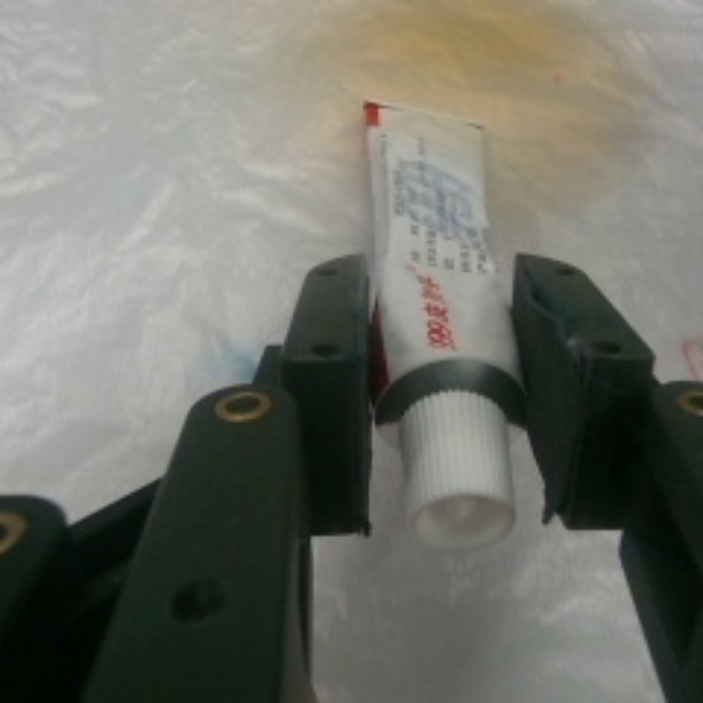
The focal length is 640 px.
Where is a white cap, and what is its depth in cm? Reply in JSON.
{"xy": [452, 429], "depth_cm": 9.0}
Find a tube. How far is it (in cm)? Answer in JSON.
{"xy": [446, 388], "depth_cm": 9.4}
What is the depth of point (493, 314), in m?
0.103
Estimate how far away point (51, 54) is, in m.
0.177
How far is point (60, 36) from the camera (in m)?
0.181
